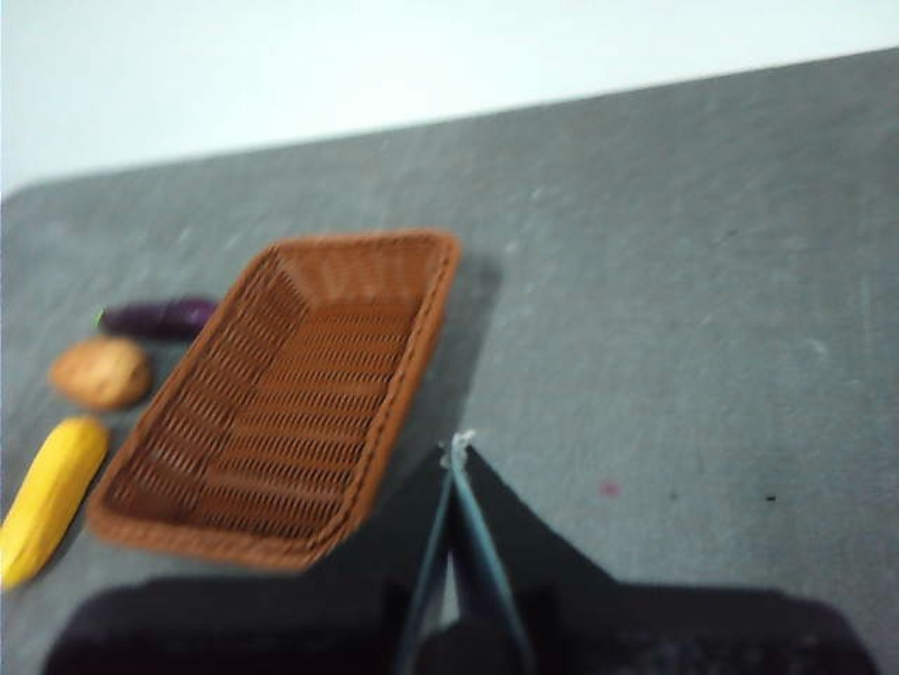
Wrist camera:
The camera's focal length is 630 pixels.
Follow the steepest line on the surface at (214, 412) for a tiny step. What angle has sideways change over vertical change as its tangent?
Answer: ~19°.
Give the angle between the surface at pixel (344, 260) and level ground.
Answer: ~79°.
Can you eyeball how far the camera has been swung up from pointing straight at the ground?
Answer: ~46°.
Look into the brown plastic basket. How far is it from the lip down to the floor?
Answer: ~5.6 centimetres.
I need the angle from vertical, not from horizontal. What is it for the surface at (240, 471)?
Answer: ~89°.
